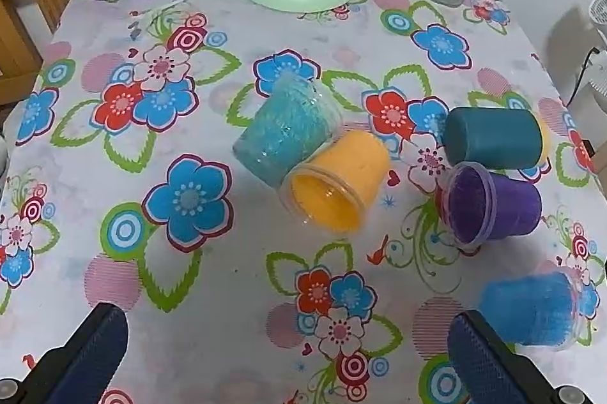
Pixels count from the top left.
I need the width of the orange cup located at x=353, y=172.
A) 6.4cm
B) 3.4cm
A) 6.4cm
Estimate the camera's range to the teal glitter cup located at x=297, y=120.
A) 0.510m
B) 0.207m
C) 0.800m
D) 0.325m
D) 0.325m
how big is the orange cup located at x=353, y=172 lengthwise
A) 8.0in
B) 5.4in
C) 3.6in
C) 3.6in
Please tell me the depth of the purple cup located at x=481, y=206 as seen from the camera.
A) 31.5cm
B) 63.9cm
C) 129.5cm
A) 31.5cm
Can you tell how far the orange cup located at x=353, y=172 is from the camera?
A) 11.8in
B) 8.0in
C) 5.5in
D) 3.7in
A) 11.8in
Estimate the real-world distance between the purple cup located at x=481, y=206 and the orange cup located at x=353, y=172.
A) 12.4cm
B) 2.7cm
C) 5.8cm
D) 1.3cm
A) 12.4cm
